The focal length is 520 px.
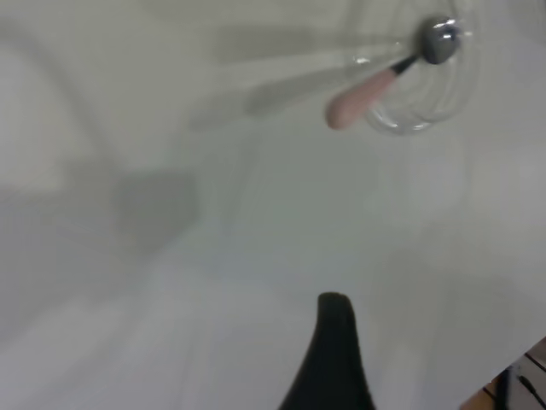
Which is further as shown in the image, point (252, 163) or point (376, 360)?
point (376, 360)

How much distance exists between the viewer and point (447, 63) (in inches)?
12.66

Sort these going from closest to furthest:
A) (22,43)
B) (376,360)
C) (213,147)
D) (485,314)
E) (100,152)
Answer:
(22,43) → (100,152) → (213,147) → (376,360) → (485,314)

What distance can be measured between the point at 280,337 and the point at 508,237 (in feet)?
0.732

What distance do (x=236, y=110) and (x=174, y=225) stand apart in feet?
0.193

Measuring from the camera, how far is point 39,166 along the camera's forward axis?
0.190m

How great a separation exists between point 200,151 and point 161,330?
0.081m

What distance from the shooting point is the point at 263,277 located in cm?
26.3

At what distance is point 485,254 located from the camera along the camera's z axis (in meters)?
0.390

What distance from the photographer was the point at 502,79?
1.187 ft

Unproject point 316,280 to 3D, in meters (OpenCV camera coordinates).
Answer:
(0.020, 0.038, 0.286)

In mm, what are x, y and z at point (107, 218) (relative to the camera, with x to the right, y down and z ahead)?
(-68, 3, 209)

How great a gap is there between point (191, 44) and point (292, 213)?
0.314 ft

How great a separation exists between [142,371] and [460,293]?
0.243 meters

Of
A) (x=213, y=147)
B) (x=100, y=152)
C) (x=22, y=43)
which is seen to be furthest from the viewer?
(x=213, y=147)

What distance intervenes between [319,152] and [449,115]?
11.0cm

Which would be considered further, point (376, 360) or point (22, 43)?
point (376, 360)

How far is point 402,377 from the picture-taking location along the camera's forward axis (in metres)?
0.353

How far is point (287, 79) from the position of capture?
0.825 ft

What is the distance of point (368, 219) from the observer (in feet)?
0.998

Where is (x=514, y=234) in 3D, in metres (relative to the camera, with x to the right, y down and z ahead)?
(0.184, 0.018, 0.412)

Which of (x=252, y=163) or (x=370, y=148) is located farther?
(x=370, y=148)

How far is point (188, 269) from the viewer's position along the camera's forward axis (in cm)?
23.5
